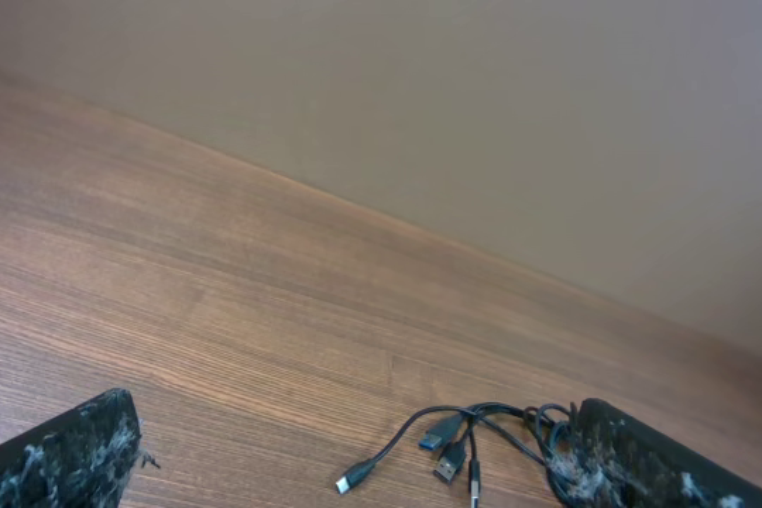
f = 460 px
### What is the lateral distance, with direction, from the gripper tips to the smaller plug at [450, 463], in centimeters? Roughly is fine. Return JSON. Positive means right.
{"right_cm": 6}

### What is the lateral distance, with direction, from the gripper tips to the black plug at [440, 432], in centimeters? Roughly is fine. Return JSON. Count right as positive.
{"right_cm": 6}

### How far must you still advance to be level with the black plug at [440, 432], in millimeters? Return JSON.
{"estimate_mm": 166}

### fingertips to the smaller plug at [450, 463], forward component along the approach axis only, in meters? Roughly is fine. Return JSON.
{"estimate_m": 0.14}

